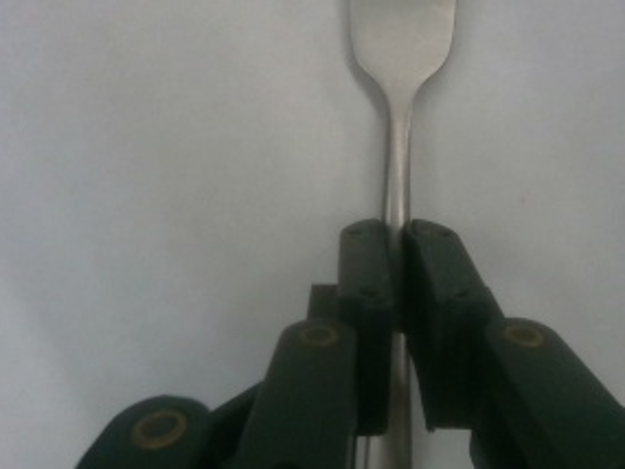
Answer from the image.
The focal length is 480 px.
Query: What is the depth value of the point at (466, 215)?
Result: About 11.0 centimeters.
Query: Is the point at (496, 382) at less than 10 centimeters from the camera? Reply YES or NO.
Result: YES.
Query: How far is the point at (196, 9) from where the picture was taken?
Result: About 11.6 centimeters.
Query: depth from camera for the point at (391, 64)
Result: About 9.1 centimeters.
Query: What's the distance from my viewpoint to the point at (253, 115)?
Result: About 11.6 centimeters.
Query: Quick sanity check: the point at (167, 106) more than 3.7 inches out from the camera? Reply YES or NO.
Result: YES.
